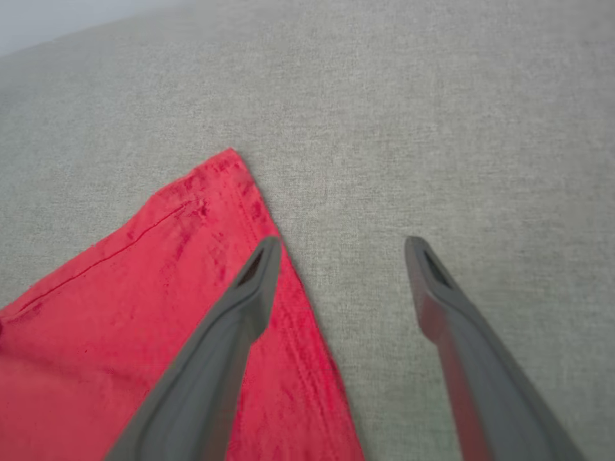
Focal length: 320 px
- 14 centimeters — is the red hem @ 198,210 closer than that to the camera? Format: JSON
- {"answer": false}
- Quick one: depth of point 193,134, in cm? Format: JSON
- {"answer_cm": 23.0}
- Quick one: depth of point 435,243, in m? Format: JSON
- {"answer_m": 0.155}
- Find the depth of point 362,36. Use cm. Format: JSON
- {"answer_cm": 22.4}
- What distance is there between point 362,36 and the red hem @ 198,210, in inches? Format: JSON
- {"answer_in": 6.7}
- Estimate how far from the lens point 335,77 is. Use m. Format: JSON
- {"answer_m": 0.214}
